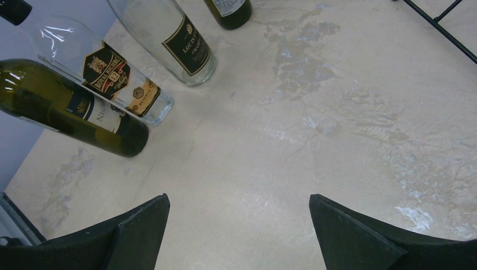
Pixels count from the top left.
Query: Is the fingertip distance to the wine bottle at column 42, row 98 shorter than 200 millimeters? (yes/no)
Result: no
